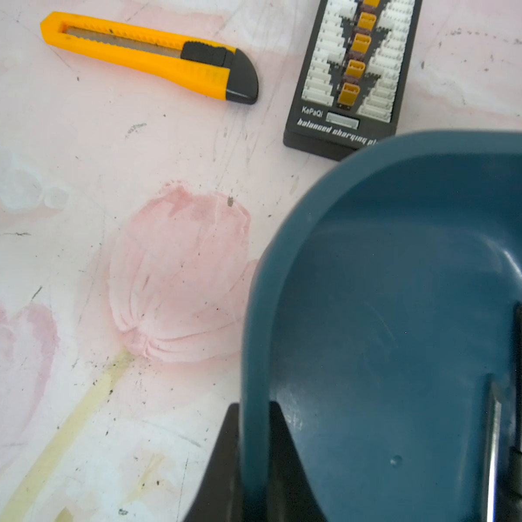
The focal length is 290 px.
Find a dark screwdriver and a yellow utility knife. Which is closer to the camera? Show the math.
Dark screwdriver: pixel (521, 504), depth ~ 14.3 cm
Yellow utility knife: pixel (205, 66), depth ~ 19.3 cm
Compare the depths: 14.3 < 19.3
Closer to the camera: dark screwdriver
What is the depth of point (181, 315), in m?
0.180
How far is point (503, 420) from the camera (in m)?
0.150
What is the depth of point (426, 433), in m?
0.148
